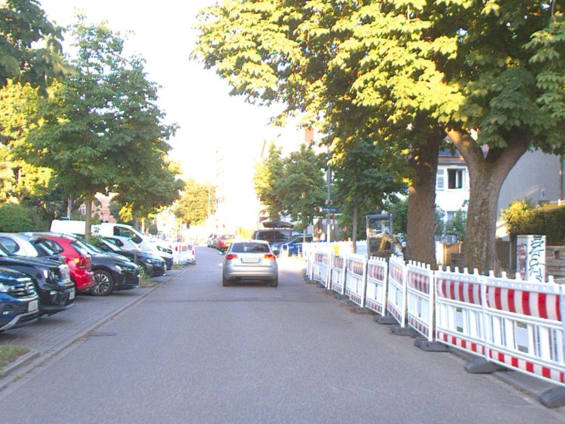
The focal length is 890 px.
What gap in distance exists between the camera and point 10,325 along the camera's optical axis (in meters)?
12.6

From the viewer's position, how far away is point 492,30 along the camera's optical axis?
18.8m

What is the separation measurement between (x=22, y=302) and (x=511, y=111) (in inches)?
392

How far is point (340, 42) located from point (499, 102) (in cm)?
597

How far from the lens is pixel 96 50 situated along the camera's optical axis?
2826 centimetres

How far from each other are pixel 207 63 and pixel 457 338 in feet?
37.2

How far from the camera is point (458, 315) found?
1211cm

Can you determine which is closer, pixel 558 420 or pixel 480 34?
pixel 558 420

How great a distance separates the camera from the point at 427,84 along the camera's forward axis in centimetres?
1907

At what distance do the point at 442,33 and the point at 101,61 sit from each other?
12.2 metres

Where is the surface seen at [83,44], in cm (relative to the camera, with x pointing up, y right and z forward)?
(483, -603, 2713)

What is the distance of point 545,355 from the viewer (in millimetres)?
9174

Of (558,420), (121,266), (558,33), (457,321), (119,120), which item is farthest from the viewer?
(119,120)

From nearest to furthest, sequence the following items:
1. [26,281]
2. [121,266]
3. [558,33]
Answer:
[26,281], [558,33], [121,266]

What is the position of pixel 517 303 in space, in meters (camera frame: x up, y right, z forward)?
(-0.98, 2.63, 9.86)

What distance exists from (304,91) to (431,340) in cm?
1386

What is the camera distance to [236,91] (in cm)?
2120

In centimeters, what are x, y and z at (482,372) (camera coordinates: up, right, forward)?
(-178, 233, 1026)

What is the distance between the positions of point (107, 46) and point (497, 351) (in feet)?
67.8

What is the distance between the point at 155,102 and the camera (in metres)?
27.6

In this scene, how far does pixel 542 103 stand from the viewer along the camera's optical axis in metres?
18.8

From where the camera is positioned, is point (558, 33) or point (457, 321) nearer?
point (457, 321)
